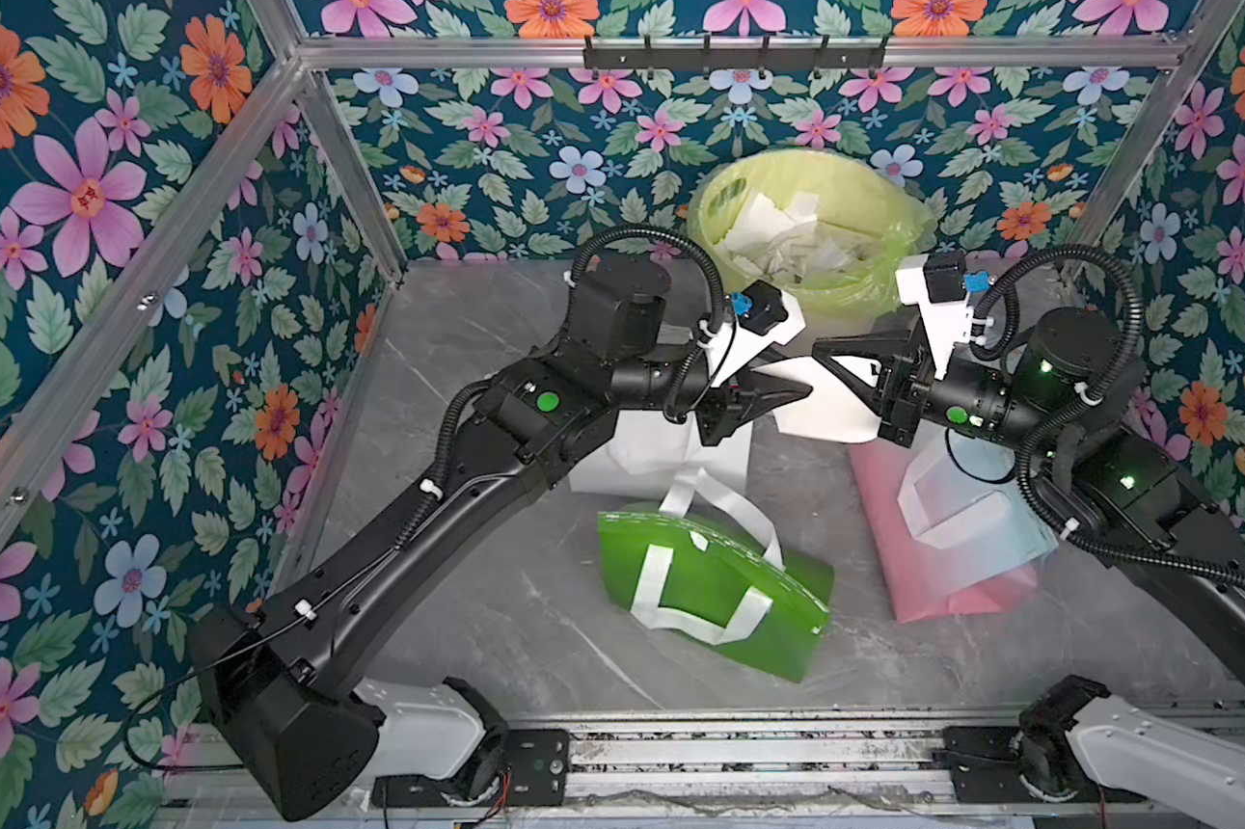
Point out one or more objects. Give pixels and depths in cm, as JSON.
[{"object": "green white paper bag", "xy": [706, 565], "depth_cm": 69.0}, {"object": "aluminium base rail", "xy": [817, 768], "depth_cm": 76.2}, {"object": "shredded paper scraps in bin", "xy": [794, 244], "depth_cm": 102.3}]
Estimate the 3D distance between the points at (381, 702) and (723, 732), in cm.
41.8
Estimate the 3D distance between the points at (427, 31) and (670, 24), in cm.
32.5
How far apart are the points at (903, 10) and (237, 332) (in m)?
0.937
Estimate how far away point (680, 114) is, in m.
1.048
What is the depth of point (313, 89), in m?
0.970
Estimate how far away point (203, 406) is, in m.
0.815
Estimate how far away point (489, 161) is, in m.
1.106
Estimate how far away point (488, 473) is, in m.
0.464
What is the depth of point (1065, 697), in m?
0.674
